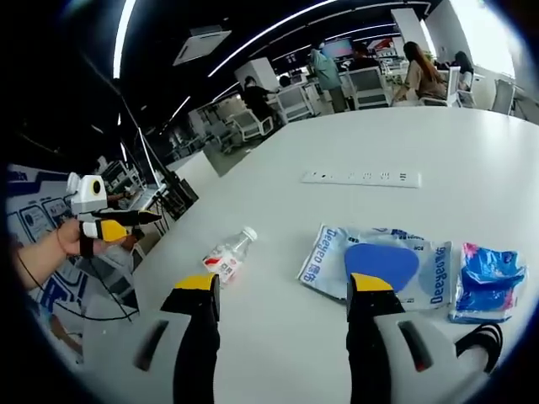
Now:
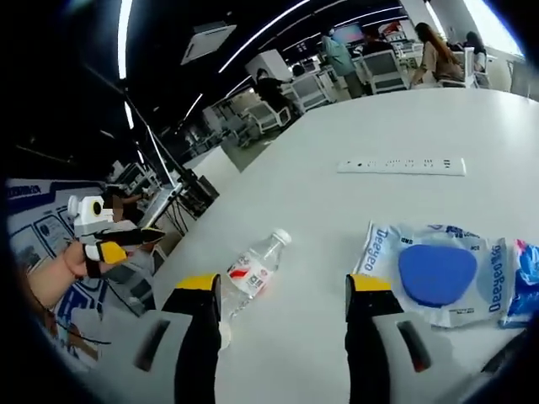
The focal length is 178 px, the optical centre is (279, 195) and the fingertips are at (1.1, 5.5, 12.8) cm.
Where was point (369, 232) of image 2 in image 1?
[320, 231]
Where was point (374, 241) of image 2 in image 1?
[323, 238]
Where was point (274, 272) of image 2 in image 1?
[241, 262]
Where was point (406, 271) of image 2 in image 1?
[351, 265]
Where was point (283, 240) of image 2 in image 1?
[251, 236]
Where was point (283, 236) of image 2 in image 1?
[251, 233]
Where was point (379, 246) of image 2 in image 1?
[328, 242]
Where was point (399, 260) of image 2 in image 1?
[345, 256]
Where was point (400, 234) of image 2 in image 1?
[347, 234]
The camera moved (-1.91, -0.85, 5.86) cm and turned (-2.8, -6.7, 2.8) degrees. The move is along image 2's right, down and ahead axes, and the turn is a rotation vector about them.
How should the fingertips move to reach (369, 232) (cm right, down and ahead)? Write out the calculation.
In image 1: (320, 231)
Lens distortion: too large to triangulate
Estimated depth ≈ 20.8 cm
Right of the camera ≈ 11.6 cm
Down from the camera ≈ 4.9 cm
Offset = (right, down, depth) - fingertips = (11.6, 4.9, 20.8) - (1.1, 5.5, 12.8) = (10.5, -0.6, 8.0) cm
Between the fingers? no
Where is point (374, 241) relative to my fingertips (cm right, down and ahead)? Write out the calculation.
In image 1: (323, 238)
Lens distortion: too large to triangulate
Estimated depth ≈ 19.9 cm
Right of the camera ≈ 12.0 cm
Down from the camera ≈ 5.8 cm
Offset = (right, down, depth) - fingertips = (12.0, 5.8, 19.9) - (1.1, 5.5, 12.8) = (10.9, 0.3, 7.1) cm
Between the fingers? no
